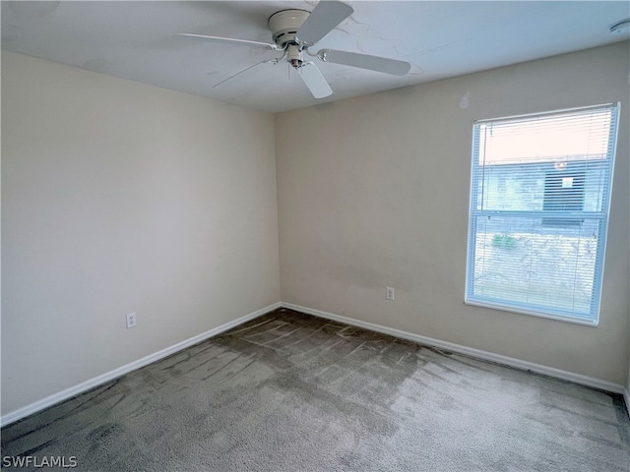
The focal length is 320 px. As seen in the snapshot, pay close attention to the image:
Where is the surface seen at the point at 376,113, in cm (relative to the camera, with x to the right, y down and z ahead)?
(59, -118, 311)

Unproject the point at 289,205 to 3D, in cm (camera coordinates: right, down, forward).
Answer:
(-31, -38, 392)

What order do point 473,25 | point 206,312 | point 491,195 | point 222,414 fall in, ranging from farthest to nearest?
point 206,312 → point 491,195 → point 222,414 → point 473,25

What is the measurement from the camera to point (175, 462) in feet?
5.84

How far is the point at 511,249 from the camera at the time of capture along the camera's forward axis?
262 cm

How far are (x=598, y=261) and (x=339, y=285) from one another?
224 cm

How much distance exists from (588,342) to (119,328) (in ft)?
11.9

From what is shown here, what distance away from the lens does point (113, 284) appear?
260 centimetres

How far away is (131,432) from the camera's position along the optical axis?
201 centimetres

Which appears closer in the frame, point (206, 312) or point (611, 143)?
point (611, 143)

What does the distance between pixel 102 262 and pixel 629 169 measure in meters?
3.81

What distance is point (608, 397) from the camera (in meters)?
2.23

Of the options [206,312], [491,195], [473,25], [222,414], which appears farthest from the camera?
[206,312]

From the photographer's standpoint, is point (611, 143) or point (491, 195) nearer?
point (611, 143)

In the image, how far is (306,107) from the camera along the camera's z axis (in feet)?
11.7

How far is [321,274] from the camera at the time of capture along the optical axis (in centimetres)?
377

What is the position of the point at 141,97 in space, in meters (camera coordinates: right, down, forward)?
(-1.44, -1.14, 2.66)

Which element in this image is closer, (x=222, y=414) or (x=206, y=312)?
(x=222, y=414)

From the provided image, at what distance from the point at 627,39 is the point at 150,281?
3.89 m

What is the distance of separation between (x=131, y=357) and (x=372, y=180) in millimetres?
2711

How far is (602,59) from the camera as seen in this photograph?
2.13 meters

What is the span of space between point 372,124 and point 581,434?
2782 mm

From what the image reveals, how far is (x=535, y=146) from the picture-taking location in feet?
7.98
